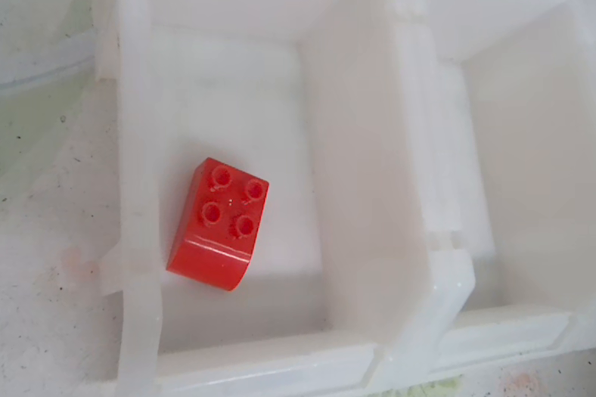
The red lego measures 3.3 cm across.
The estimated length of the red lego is 4.8 cm.
